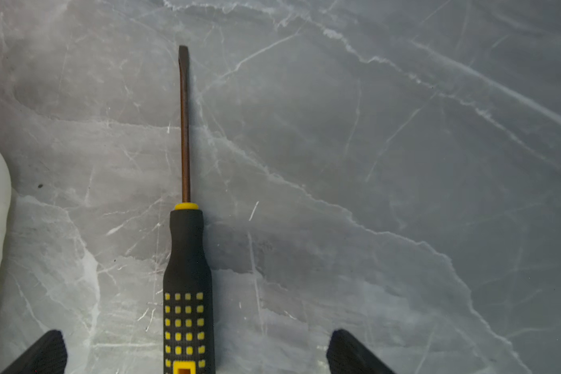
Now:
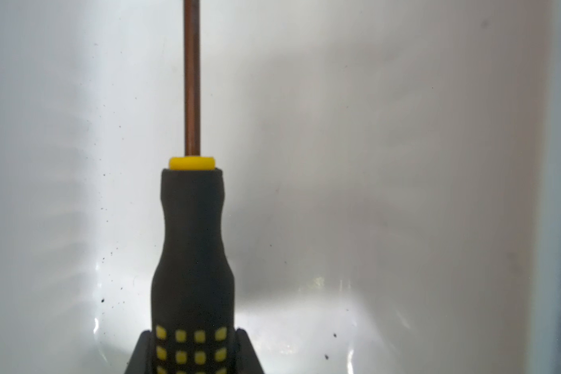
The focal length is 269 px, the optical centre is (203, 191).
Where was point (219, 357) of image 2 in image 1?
on the gripper
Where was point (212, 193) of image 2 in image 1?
moved
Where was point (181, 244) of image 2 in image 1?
moved
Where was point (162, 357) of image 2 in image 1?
on the gripper
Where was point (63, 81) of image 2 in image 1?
out of view
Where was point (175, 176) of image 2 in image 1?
moved
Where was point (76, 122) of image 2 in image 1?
out of view
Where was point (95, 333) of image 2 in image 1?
out of view
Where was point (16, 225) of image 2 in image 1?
out of view
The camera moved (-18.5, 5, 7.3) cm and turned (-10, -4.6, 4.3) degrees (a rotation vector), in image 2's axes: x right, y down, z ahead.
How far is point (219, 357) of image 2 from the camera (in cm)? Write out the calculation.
Match in image 1: it moves with the camera, so can't triangulate
Depth by eye ~ 7.2 cm
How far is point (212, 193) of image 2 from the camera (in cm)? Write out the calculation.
Match in image 1: it moved, so can't triangulate
Depth by eye ~ 8.1 cm
